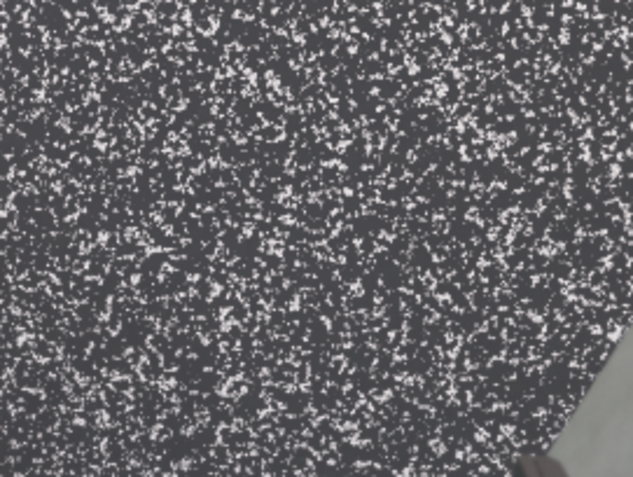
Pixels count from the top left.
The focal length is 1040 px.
[request] Tell me the distance between the spot at pixel (x=143, y=202) and the spot at pixel (x=620, y=218). (Unit: centimeters) Number only.
[reply] 9.2
[request] At what distance from the camera does the spot at pixel (x=253, y=391) appear? (Unit: centimeters) Number only.
[reply] 21.6
[request] what is distance of the spot at pixel (x=620, y=218) to the camera
(Unit: centimeters) Number only.
[reply] 21.0
[request] How far back from the lens is the spot at pixel (x=244, y=230)? (Unit: centimeters) Number only.
[reply] 20.9
[request] what depth is the spot at pixel (x=101, y=457) at
(Unit: centimeters) Number only.
[reply] 21.9
[request] what's the real distance the spot at pixel (x=253, y=391) to the spot at pixel (x=575, y=36)
(Unit: centimeters) Number only.
[reply] 9.3
